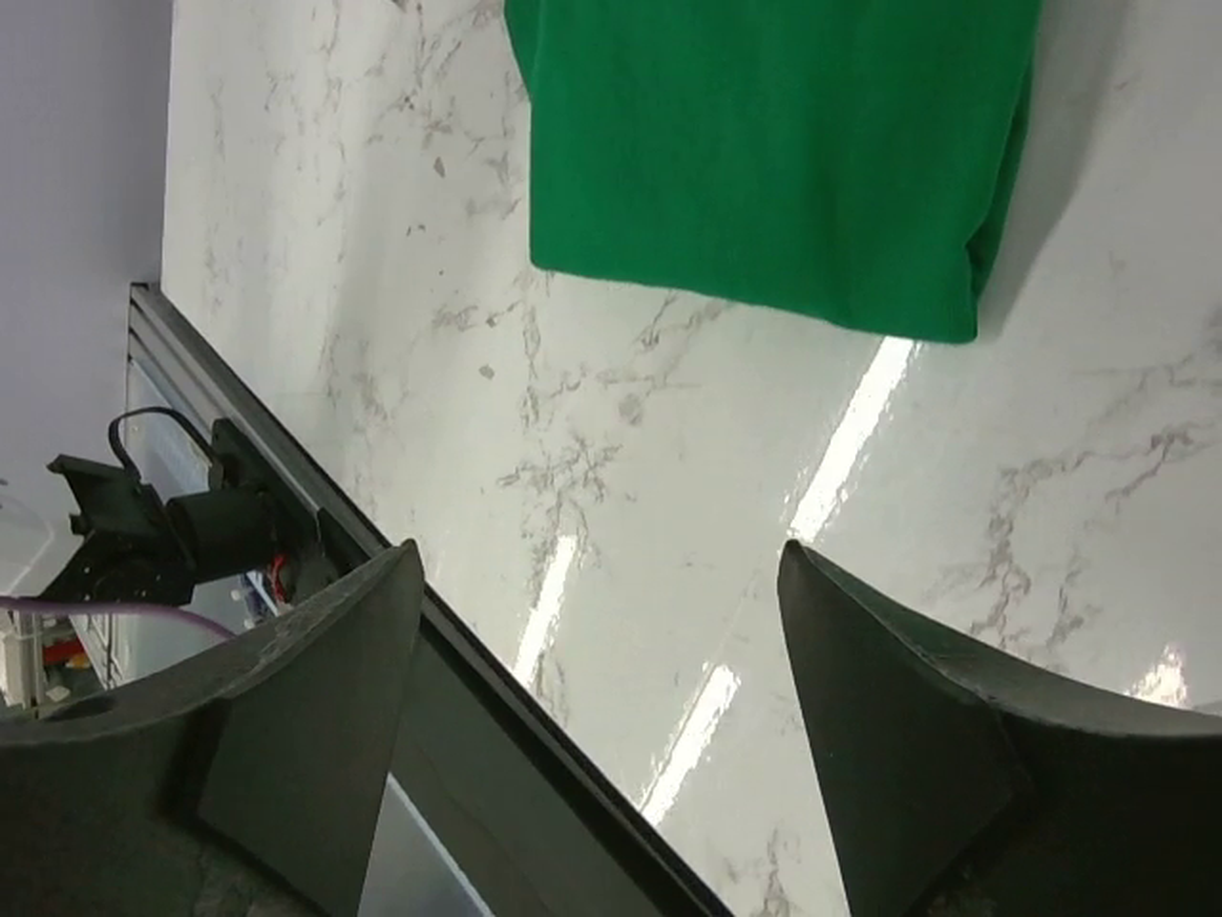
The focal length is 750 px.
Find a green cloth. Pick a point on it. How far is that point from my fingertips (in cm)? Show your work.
Where the fingertips would meet: pixel (597, 565), depth ≈ 14.9 cm
Green cloth: pixel (808, 157), depth ≈ 21.8 cm
Forward = object depth − fingertip depth = 21.8 − 14.9 = 6.9 cm
Right of the fingertips ≈ 6.1 cm
Down from the fingertips ≈ -11.0 cm
Distance = √(forward² + right² + down²) = √(6.9² + 6.1² + (-11.0)²) = 14.3 cm
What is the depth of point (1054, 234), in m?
0.20
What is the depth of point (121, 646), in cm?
89.1
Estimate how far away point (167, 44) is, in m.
0.60
